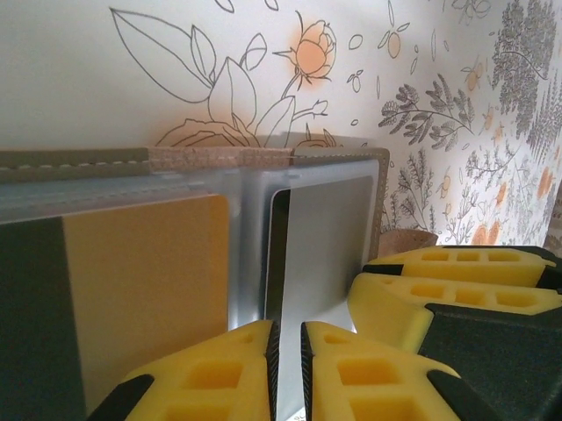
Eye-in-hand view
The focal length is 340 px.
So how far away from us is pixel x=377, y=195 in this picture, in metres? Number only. 0.142
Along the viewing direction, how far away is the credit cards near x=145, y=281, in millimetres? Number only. 72
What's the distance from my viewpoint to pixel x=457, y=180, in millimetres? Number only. 214
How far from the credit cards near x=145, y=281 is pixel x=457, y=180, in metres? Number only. 0.201
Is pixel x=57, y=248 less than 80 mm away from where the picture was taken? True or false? True
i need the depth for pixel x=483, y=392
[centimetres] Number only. 9.3
